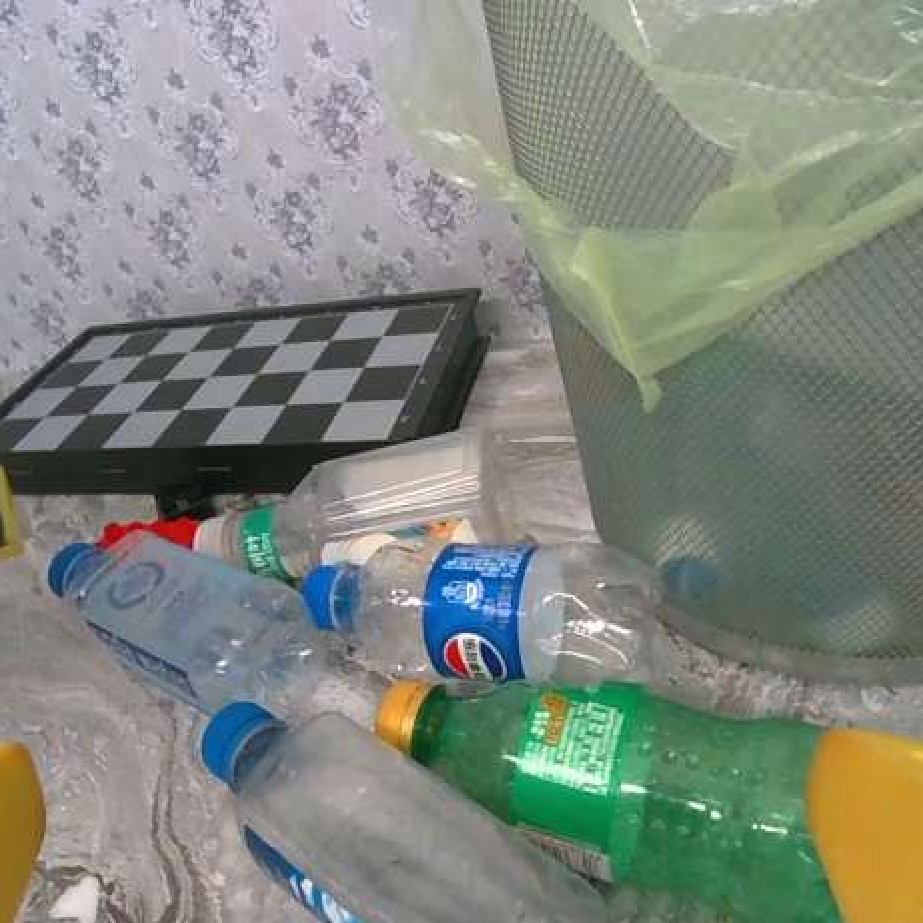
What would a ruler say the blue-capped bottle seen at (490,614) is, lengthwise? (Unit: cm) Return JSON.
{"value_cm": 15.2}
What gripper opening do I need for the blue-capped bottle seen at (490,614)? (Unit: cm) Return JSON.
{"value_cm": 5.3}
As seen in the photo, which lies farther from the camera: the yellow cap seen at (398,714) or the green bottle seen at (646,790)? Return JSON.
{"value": "yellow cap"}
